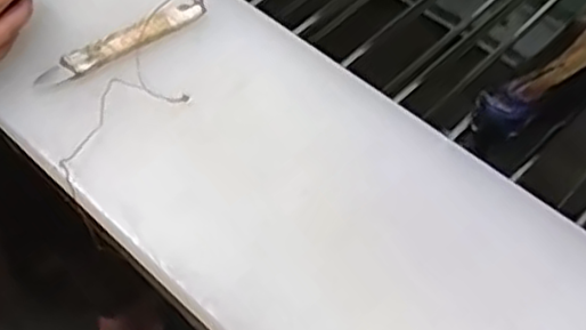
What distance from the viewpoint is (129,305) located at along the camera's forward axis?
49.34 inches

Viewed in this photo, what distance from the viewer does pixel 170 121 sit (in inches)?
25.37

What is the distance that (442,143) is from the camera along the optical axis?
2.065ft

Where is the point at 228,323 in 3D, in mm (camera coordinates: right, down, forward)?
(-46, 110, 552)

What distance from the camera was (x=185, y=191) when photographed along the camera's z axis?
23.93 inches

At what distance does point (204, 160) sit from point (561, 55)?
0.333m

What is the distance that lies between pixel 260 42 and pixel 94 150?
0.561 feet

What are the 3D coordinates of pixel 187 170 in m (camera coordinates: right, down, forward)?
(-0.084, 0.004, 0.619)

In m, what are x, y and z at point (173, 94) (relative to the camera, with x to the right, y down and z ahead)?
(-0.101, -0.060, 0.656)

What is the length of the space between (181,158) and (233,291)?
12.3 cm

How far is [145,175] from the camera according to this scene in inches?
24.24

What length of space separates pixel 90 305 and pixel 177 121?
685 mm

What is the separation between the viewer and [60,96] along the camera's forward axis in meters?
0.658

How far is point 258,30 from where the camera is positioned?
693 millimetres

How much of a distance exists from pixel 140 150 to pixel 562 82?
14.43 inches

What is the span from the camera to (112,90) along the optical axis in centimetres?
64.8

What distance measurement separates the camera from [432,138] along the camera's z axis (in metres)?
0.631
